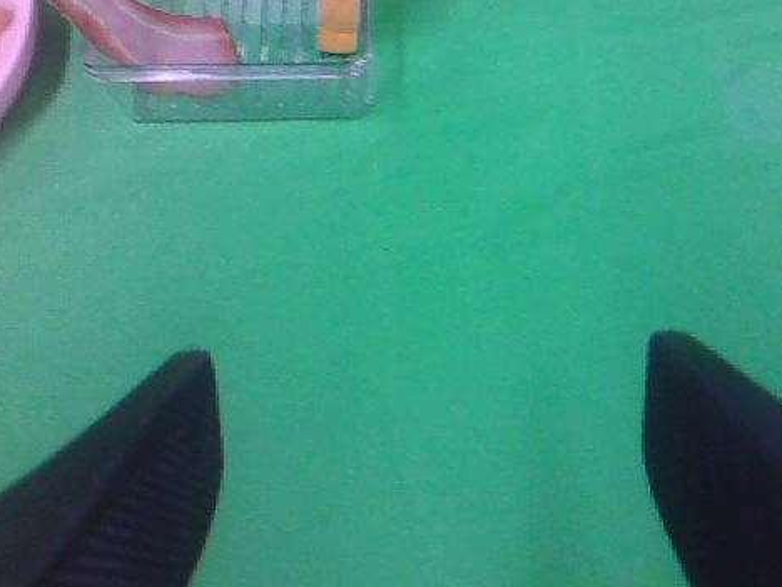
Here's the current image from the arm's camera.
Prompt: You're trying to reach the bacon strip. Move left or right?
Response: left

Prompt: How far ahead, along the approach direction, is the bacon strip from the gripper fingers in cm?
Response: ~30.3 cm

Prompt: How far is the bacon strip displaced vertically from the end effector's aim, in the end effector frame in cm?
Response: 0.5 cm up

